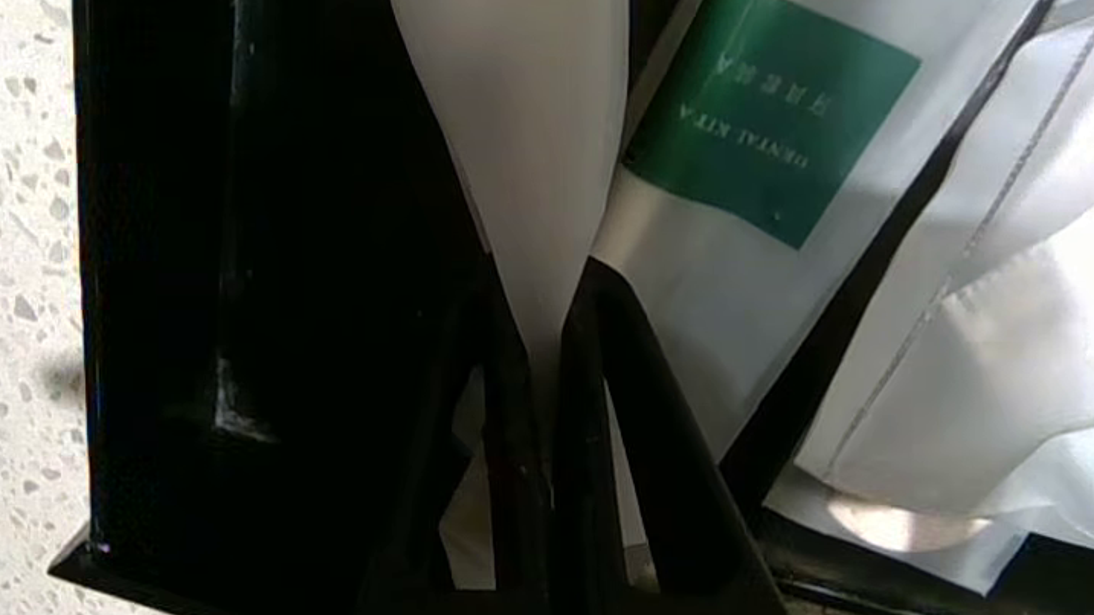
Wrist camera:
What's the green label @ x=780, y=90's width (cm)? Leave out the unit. 2.7
